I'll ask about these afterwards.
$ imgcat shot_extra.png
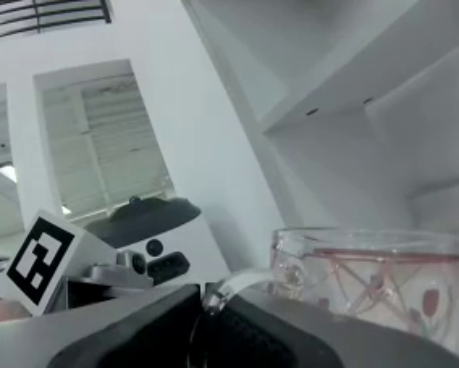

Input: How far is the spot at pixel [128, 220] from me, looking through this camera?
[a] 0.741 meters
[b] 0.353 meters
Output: [a] 0.741 meters
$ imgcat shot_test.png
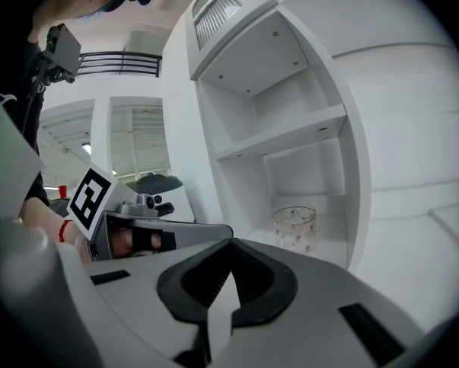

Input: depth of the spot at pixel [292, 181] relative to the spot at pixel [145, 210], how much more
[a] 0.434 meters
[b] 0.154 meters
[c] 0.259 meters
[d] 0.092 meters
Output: [c] 0.259 meters
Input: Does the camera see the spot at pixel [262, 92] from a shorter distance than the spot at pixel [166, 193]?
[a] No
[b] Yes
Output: [b] Yes
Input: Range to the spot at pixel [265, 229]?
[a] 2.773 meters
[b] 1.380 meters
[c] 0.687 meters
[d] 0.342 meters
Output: [d] 0.342 meters
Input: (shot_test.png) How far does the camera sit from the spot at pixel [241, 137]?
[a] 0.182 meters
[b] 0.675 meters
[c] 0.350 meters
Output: [c] 0.350 meters
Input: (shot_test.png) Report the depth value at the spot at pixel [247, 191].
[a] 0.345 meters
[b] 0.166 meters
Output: [a] 0.345 meters
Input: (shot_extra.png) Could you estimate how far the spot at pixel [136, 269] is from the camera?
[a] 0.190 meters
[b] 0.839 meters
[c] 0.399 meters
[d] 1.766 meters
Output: [a] 0.190 meters
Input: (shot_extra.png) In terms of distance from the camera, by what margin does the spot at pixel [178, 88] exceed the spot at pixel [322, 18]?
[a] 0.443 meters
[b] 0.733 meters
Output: [b] 0.733 meters
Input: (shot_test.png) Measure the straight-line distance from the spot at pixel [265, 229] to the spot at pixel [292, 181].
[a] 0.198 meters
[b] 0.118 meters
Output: [a] 0.198 meters
